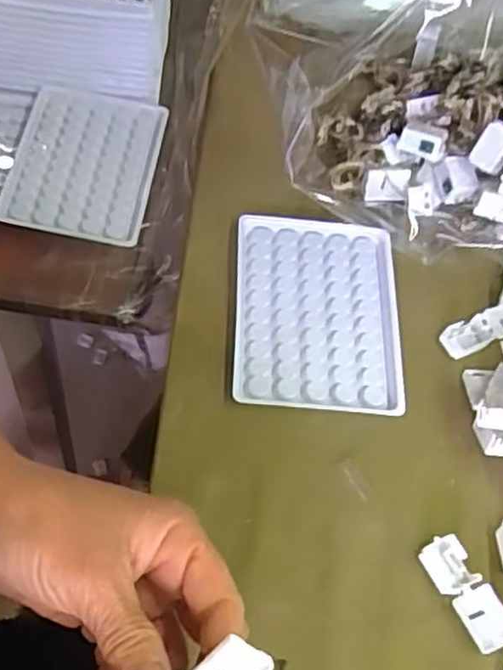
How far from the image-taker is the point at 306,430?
1.203 ft

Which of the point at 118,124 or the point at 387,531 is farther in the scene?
the point at 118,124

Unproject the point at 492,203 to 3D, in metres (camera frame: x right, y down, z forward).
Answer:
(0.138, -0.073, 0.428)

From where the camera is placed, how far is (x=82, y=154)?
0.49 metres

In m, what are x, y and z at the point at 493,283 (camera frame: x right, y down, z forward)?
(0.144, -0.028, 0.438)

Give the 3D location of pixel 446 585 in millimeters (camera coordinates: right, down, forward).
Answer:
(94, 123, 333)

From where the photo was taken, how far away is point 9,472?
10.42 inches

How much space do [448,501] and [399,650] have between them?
3.31 inches

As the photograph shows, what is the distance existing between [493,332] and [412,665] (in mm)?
198

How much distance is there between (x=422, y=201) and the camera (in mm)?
426

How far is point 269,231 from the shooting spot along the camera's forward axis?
0.43 m

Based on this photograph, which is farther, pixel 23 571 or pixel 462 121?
pixel 462 121

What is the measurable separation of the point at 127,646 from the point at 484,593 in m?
0.18

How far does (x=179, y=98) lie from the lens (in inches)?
20.63

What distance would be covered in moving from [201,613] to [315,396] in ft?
0.50

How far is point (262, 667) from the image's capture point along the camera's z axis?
0.23 metres

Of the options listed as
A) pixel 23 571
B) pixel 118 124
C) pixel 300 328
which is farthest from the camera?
pixel 118 124

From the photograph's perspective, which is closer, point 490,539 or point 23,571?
point 23,571

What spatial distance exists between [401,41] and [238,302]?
272 millimetres

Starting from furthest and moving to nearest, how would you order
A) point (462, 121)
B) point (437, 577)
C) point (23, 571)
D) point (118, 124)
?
point (118, 124) > point (462, 121) > point (437, 577) > point (23, 571)

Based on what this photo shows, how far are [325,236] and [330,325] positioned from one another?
6.3 cm

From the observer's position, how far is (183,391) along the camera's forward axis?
0.37 metres

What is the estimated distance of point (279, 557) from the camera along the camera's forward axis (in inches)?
13.02
